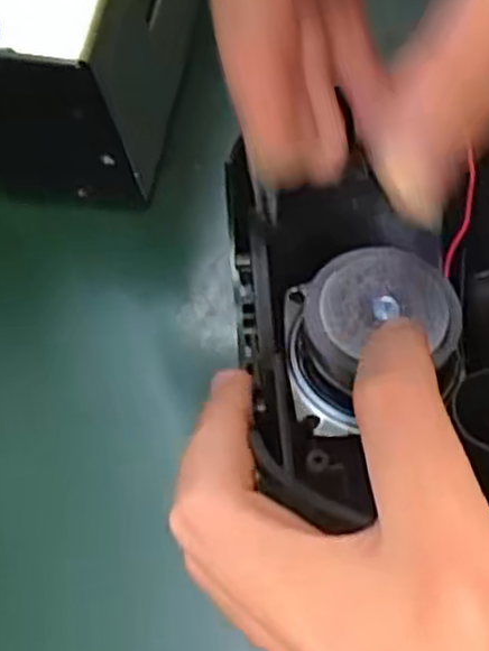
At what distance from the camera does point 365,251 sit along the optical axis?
8.93 inches

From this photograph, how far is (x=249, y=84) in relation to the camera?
165 millimetres

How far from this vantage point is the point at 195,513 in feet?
0.54

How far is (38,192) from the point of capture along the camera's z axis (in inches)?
11.84

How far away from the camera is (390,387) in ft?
0.55

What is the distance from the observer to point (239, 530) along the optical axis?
0.16 metres

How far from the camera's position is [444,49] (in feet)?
0.51
